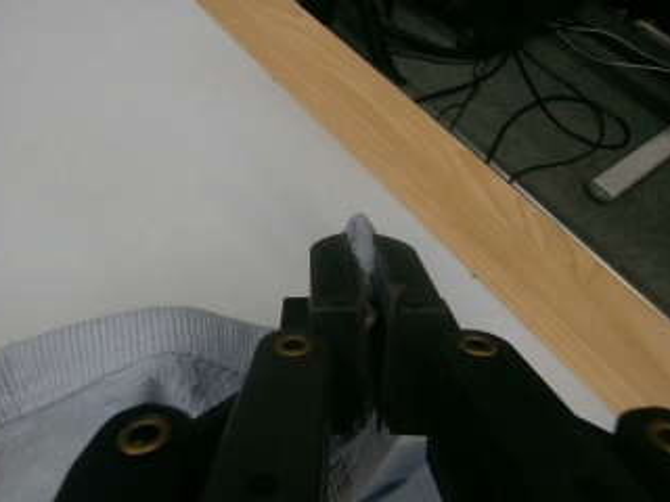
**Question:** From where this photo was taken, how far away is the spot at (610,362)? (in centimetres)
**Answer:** 28

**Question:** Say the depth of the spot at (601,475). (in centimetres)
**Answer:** 5

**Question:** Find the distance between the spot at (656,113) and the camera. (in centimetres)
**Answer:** 151

